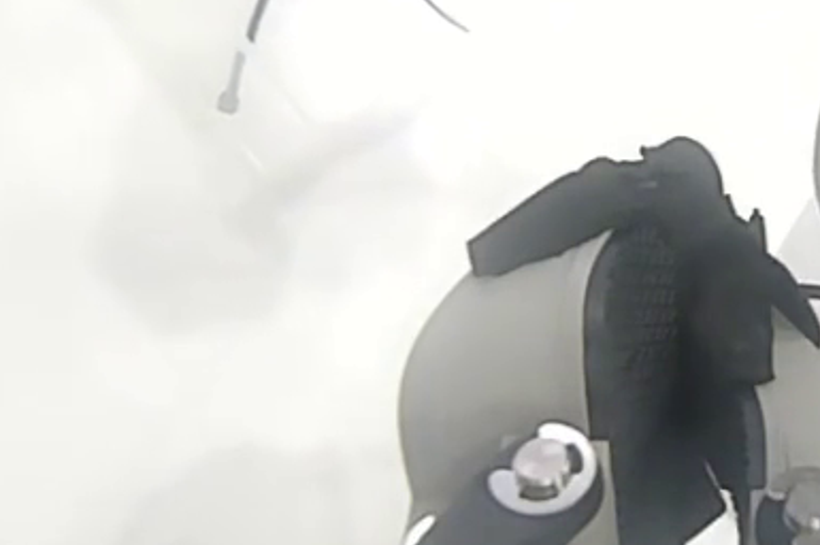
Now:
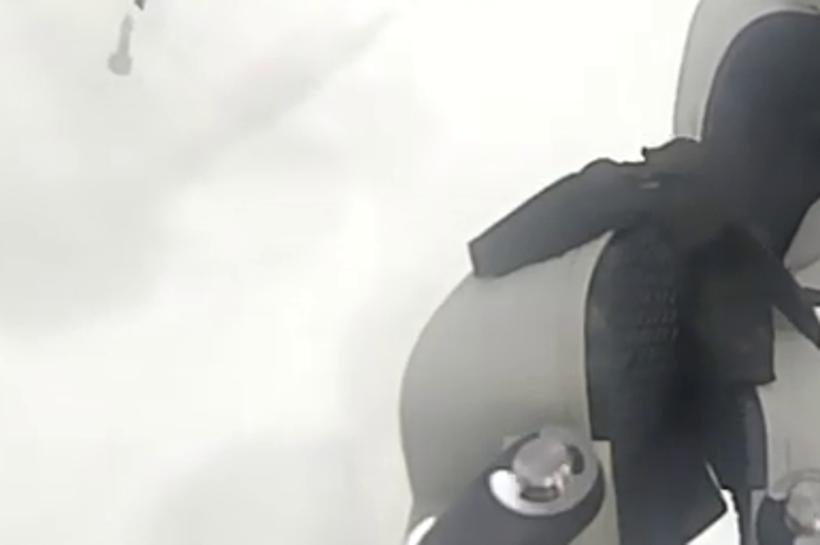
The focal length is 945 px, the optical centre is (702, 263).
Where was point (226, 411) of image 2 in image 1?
[304, 434]
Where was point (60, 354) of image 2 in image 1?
[157, 371]
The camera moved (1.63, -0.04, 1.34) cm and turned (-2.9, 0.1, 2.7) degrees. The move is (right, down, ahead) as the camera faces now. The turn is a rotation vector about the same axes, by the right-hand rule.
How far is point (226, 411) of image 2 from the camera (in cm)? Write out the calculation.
In image 1: (304, 434)
Lens distortion: small
Without the rotation = (304, 434) rotated by (2.9, -0.1, -2.7) degrees = (313, 404)
Parallax in x = 313 − 226 = 87 px
Pixels from centre = 313 − 702 = -389 px
Depth = (focal length × move right − pixels from centre × move ahead) ÷ parallax = (945 × 1.63 − (-389) × 1.34) ÷ 87 = (1540.35 − (-521.26)) ÷ 87 = 2061.61 ÷ 87 = 23.7 cm
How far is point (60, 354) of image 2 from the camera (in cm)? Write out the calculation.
In image 1: (157, 371)
Lens distortion: small
Without the rotation = (157, 371) rotated by (2.9, -0.1, -2.7) degrees = (162, 348)
Parallax in x = 162 − 60 = 102 px
Pixels from centre = 162 − 702 = -540 px
Depth = (focal length × move right − pixels from centre × move ahead) ÷ parallax = (945 × 1.63 − (-540) × 1.34) ÷ 102 = (1540.35 − (-723.6)) ÷ 102 = 2263.95 ÷ 102 = 22.2 cm
